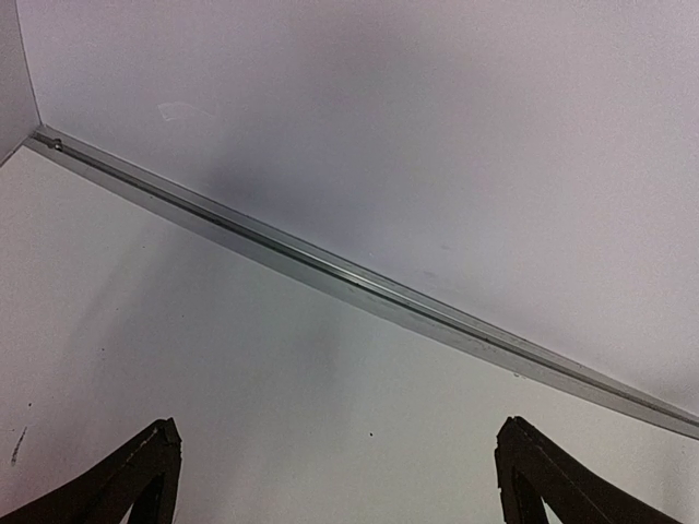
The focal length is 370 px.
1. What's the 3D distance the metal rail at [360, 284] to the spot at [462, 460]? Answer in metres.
around 0.158 metres
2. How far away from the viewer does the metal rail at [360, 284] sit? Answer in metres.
around 0.297 metres
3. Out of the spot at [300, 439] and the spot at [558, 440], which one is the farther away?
the spot at [558, 440]
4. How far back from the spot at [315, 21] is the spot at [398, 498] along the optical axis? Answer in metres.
around 0.043 metres
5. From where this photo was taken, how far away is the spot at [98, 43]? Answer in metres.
around 0.191 metres
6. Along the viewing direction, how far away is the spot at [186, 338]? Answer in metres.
around 0.215 metres
